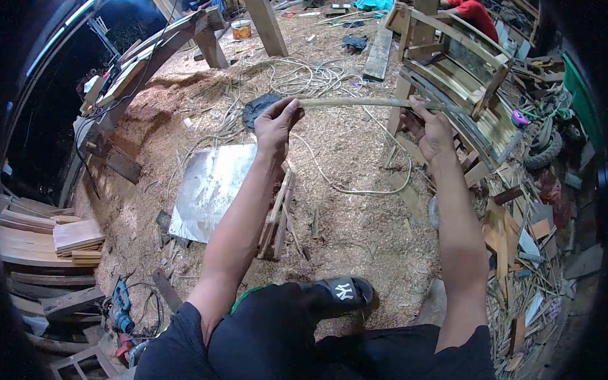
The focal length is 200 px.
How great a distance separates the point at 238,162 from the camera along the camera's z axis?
1.893 ft

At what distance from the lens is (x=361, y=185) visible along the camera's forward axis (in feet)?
2.357

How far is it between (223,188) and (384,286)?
604 millimetres

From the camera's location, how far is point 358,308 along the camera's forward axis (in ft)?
1.766

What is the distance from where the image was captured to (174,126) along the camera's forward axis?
1021 millimetres

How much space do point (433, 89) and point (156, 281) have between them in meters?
1.297

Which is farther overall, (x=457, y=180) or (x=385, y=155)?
(x=385, y=155)

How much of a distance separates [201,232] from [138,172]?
32.00 inches

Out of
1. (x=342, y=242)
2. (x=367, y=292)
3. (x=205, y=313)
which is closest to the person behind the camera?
(x=205, y=313)

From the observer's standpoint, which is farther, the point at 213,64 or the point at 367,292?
the point at 213,64

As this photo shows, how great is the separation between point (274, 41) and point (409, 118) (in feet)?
3.246

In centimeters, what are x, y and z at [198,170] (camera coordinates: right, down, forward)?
(-34.9, -6.6, 60.3)

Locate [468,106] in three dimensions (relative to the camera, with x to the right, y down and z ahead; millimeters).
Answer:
(447, -233, 374)

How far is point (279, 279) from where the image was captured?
24.62 inches

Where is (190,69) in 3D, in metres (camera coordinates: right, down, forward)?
(-1.091, -1.171, 1.453)

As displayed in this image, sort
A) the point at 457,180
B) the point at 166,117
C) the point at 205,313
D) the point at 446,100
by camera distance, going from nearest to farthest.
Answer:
the point at 205,313, the point at 457,180, the point at 446,100, the point at 166,117

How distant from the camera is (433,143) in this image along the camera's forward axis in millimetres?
299

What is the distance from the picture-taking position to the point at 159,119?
99.7 cm

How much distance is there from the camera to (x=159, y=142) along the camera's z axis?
3.165 ft

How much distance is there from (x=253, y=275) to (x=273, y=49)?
118.4 centimetres

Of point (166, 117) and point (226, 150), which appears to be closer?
point (226, 150)

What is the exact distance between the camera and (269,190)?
38.2 centimetres

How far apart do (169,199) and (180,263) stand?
1.077 feet
